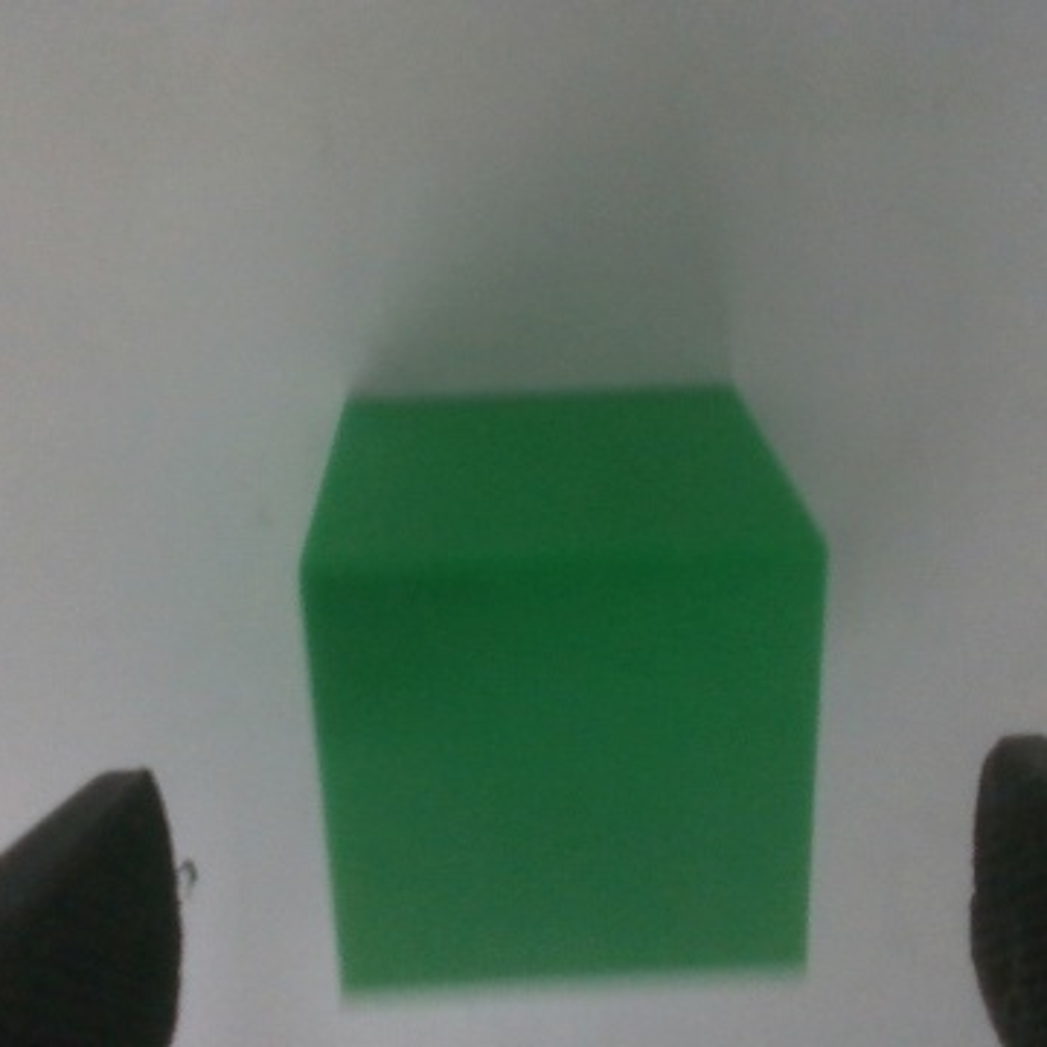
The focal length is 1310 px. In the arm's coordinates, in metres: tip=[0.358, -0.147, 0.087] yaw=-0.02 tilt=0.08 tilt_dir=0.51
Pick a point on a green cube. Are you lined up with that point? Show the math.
Green cube: pixel (568, 690)
Going straight down, the gripper lands at: (592, 824)
Gap right in the picture ≈ -0.001 m
Gap up in the picture ≈ 0.014 m
Picture right, in the arm's axes = (cos(yaw), sin(yaw)) = (cos(-0.02), sin(-0.02)) = (1.000, -0.020)
Picture up, in the arm's axes = (-sin(yaw), cos(yaw)) = (0.020, 1.000)
Move = gap right × picture right + gap up × picture up = -0.001 × (1.000, -0.020) + 0.014 × (0.020, 1.000) = (-0.001, 0.014) m
New position = tip + move = (0.358, -0.147) + (-0.001, 0.014) = (0.357, -0.133) m
Length of the move = √((-0.001)² + 0.014²) = 0.014 m
Lined up (within 0.02 m)? 0.014 < 0.02, so yes
